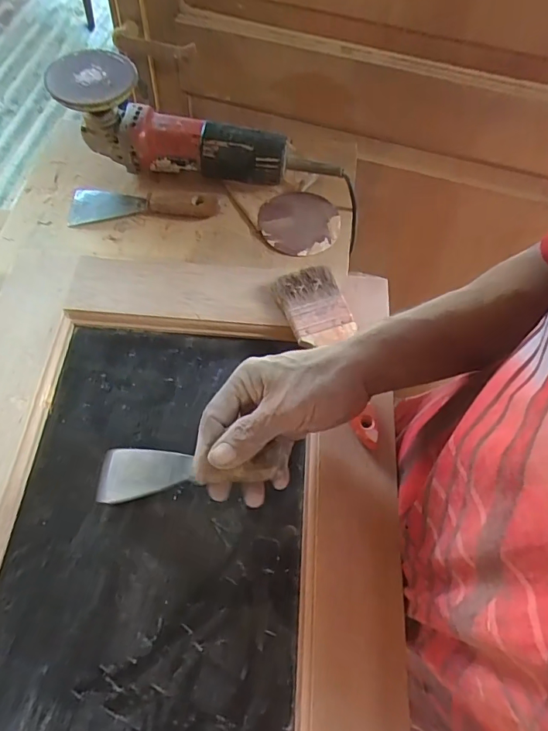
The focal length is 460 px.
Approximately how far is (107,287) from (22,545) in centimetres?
25.2

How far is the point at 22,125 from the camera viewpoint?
1.668 metres

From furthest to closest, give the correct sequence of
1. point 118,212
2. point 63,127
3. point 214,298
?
point 63,127
point 118,212
point 214,298

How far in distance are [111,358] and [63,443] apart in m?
0.093

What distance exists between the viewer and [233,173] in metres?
0.563

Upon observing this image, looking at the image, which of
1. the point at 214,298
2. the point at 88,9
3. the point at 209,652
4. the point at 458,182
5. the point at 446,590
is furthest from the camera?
the point at 88,9

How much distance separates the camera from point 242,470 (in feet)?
1.118

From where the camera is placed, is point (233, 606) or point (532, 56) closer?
point (233, 606)

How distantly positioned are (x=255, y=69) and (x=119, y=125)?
1.004ft

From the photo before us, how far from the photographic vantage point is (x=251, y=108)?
78.1 cm

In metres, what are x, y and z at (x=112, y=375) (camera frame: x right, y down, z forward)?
(-0.158, 0.009, 0.447)

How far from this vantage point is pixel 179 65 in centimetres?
72.1

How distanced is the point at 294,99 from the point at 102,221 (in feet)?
1.325

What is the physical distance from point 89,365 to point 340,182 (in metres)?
0.359

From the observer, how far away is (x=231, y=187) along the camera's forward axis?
0.578 metres

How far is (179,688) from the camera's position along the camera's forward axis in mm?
336

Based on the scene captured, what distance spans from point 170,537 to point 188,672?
9.7 cm

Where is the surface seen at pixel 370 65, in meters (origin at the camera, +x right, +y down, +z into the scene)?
(0.143, -0.444, 0.678)

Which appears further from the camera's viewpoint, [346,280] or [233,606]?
[346,280]

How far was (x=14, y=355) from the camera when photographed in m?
0.440

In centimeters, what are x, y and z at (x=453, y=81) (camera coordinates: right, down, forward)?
(25.8, -40.7, 65.8)

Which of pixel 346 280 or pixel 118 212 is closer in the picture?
pixel 346 280

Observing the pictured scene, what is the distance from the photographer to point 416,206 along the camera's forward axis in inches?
34.55
